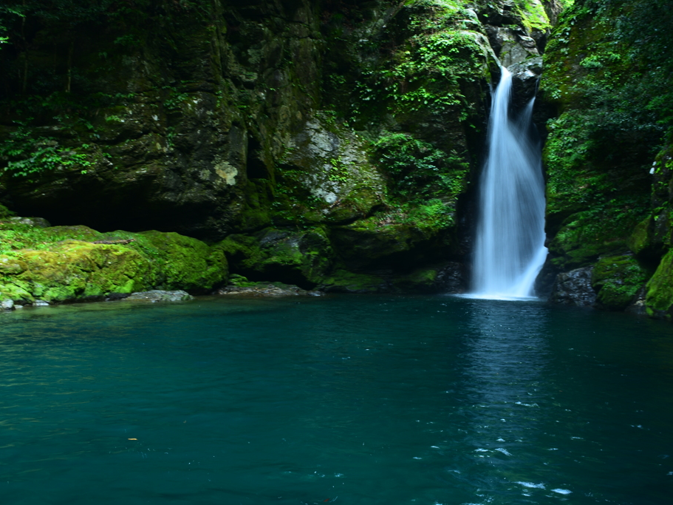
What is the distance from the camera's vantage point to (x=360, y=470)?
10.2 feet

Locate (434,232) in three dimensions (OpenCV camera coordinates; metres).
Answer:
(3.62, -0.74, 17.50)

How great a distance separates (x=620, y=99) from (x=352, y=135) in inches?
380

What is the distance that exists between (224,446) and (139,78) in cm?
1407

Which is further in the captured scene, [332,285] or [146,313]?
[332,285]

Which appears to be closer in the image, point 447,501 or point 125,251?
point 447,501

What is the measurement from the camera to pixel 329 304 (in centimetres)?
1268

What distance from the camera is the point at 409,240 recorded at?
17402 mm

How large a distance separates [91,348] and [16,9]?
1231 cm

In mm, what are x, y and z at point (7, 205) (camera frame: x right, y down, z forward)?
(-8839, -1272, 12714)

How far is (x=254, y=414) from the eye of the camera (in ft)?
13.5

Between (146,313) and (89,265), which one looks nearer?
(146,313)

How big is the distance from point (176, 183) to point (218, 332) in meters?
8.16

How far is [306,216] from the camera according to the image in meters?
17.4

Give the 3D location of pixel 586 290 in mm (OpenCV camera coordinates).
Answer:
(7183, 1105, 13678)

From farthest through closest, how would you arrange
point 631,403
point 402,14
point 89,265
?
point 402,14 → point 89,265 → point 631,403

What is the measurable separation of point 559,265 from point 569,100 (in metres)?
6.58

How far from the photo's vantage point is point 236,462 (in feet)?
10.4

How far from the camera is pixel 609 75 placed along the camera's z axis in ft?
56.4

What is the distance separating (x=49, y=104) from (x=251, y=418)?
44.8 feet

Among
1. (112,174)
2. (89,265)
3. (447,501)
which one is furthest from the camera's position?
(112,174)

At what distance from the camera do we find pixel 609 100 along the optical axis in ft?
50.4

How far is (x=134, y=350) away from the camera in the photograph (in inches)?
253
